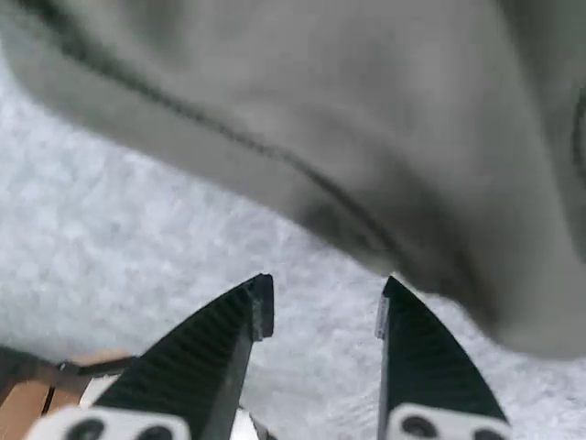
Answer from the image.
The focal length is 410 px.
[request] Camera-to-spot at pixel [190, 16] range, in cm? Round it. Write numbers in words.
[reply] nine centimetres
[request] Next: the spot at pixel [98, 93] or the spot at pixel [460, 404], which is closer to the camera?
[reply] the spot at pixel [460, 404]
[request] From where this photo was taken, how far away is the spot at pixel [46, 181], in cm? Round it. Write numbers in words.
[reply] thirteen centimetres
